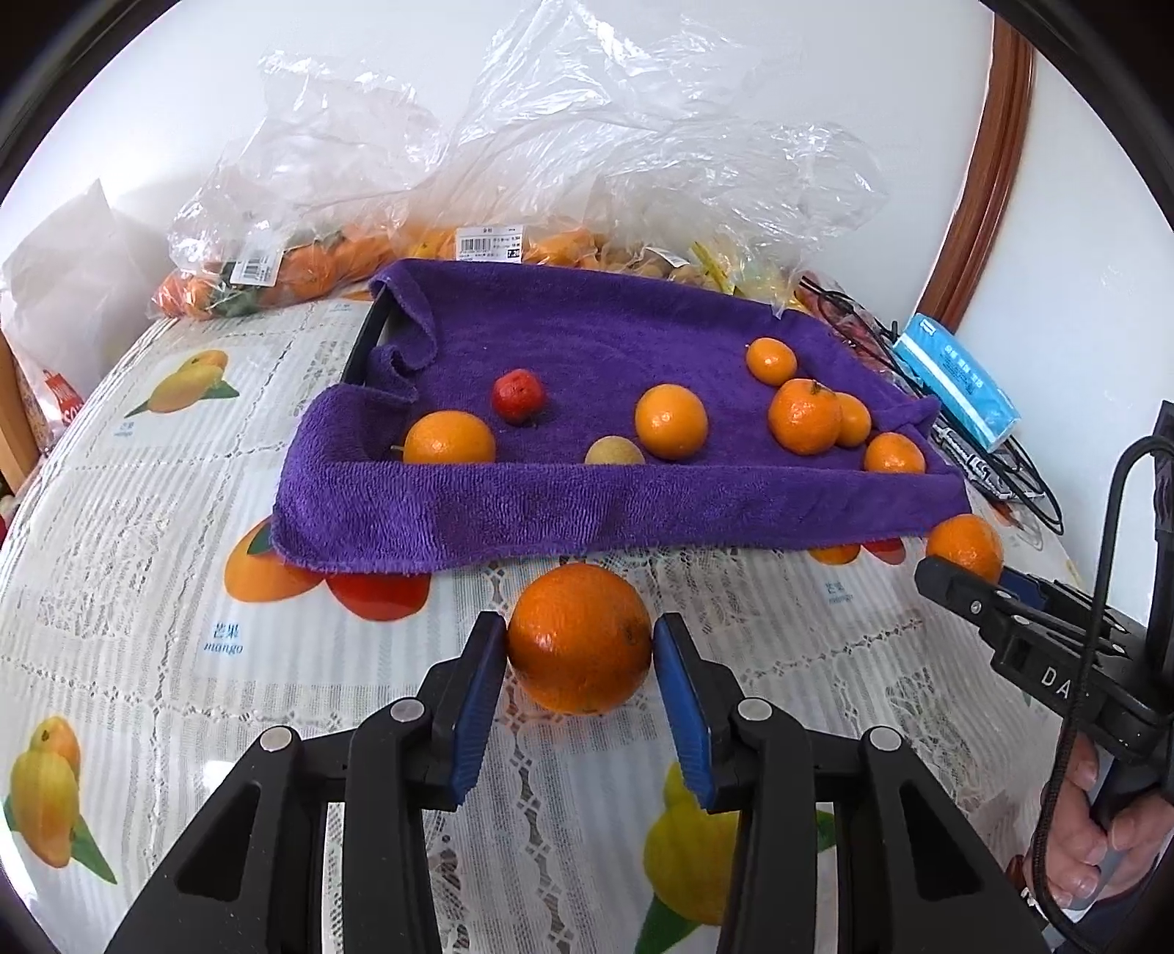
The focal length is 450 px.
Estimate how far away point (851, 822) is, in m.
0.056
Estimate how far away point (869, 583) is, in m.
0.184
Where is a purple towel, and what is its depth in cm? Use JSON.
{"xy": [588, 507], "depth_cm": 14.4}
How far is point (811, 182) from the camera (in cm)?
17.9
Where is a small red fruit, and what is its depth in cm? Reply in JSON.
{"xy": [518, 397], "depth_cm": 18.8}
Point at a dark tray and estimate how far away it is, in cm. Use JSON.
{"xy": [365, 340], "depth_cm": 18.5}
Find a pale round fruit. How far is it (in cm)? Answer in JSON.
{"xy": [615, 450], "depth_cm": 17.1}
